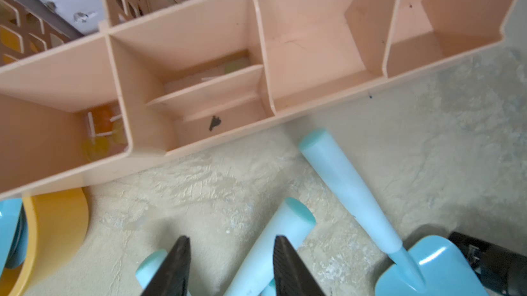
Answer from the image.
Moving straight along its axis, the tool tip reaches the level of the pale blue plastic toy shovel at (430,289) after 4 cm.
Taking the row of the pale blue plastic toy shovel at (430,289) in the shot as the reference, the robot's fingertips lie above it.
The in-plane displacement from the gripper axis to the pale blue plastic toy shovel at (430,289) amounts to 16 cm to the right and 9 cm down.
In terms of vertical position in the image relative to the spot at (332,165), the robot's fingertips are further down.
